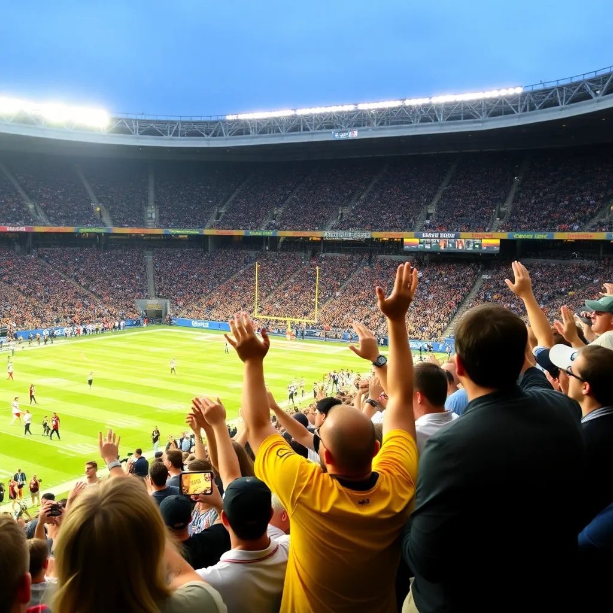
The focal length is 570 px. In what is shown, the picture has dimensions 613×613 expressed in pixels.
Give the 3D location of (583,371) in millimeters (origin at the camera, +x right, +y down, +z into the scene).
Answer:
(1740, 408, 3562)

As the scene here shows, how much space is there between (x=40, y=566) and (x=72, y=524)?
173cm

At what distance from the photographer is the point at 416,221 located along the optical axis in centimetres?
5578

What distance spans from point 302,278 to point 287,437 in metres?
49.6

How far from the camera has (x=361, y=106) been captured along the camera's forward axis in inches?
2046

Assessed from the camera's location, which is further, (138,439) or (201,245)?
(201,245)

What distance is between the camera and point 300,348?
46.0 m

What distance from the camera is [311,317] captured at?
53812 millimetres

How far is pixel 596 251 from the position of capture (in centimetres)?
4859

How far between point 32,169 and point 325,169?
33.9m

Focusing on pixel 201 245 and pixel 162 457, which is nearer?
pixel 162 457

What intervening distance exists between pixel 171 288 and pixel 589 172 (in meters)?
43.2

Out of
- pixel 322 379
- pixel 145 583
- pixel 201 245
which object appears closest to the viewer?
pixel 145 583

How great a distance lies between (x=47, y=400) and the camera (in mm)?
28672

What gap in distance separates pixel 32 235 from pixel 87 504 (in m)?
66.6

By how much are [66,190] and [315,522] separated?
7096 cm

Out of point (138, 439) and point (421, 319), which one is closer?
point (138, 439)

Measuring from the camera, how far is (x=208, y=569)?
312 centimetres

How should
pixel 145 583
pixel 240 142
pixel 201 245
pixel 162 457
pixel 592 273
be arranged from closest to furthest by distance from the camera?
pixel 145 583, pixel 162 457, pixel 592 273, pixel 240 142, pixel 201 245

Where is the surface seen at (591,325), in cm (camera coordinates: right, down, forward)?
(380, 26, 756)

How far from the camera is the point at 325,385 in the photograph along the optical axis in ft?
106

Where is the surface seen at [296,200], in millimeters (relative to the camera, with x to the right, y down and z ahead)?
(-1134, -12128, 65062)

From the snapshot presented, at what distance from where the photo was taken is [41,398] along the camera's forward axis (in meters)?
28.9
